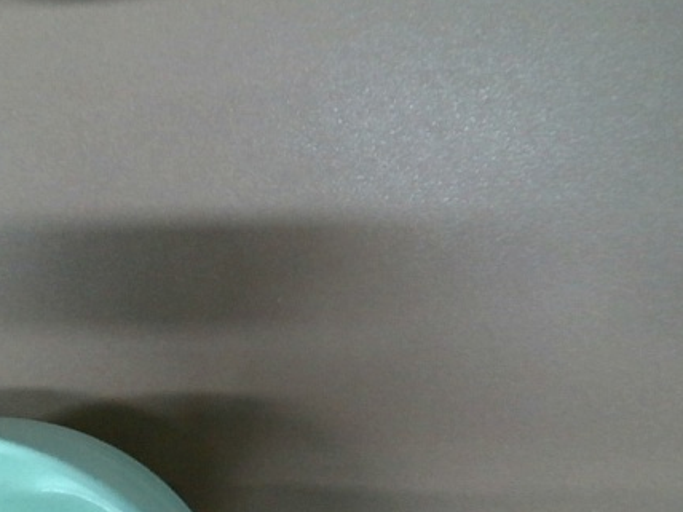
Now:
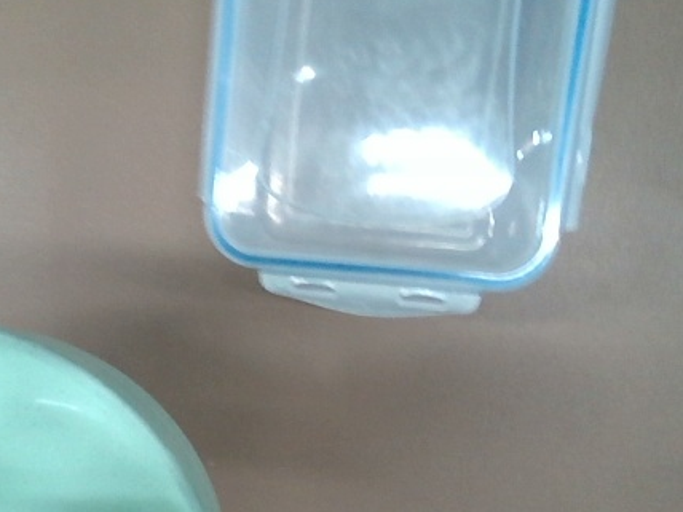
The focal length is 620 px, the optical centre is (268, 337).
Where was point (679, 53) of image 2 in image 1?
out of view
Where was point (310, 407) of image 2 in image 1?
[28, 202]
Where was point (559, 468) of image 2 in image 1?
[476, 261]
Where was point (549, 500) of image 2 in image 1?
[464, 323]
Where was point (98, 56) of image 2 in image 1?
out of view
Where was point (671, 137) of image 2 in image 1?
out of view
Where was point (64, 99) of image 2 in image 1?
out of view
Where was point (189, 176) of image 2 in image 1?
out of view
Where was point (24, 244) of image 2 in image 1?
out of view
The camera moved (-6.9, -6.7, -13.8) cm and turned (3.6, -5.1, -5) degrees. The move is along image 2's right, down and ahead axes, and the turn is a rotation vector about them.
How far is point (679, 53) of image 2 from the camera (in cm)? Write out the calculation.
Same point in image 1: out of view, so can't triangulate
Estimated depth ≈ 26.3 cm
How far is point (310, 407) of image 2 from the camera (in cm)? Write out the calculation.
Same point in image 1: (28, 202)
Lens distortion: small
With the camera's turn undone = (28, 202) rotated by (-3.6, 5.1, 5) degrees = (102, 228)
Disparity in x = 102 - 310 = -208 px
Pixels from centre = 102 - 268 = -166 px
Depth = (focal length · move right - pixels from centre · move ahead) / disparity = (620 · (-6.9) - (-166) · (-13.8)) / (-208) = (-4278 - 2290.8) / (-208) = -6568.8 / (-208) = 31.6 cm
